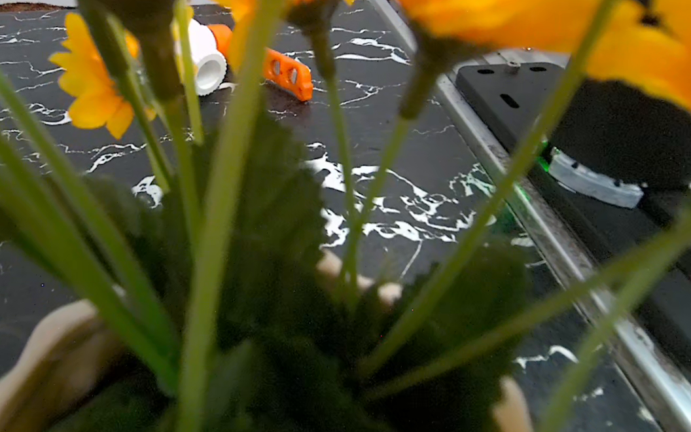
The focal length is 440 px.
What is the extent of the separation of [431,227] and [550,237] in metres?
0.05

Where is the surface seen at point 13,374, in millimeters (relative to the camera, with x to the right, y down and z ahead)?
(-61, 28, 74)

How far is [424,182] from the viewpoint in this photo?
239 millimetres

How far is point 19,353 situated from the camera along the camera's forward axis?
0.14 meters

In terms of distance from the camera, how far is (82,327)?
0.280ft

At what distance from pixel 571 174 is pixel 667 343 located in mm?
74

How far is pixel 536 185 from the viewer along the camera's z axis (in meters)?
0.25

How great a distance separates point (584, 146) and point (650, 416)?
4.22 inches

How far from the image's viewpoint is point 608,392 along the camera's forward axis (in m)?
0.18

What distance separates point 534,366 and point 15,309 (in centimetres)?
19.0

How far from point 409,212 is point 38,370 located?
0.17m

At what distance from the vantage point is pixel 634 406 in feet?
0.58

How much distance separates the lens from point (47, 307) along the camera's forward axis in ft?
0.51

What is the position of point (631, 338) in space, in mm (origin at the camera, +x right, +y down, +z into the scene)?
(98, 38, 193)

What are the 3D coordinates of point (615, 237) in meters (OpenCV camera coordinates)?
(0.107, 0.006, 0.214)

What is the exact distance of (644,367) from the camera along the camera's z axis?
0.19 m

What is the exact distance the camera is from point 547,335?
188mm
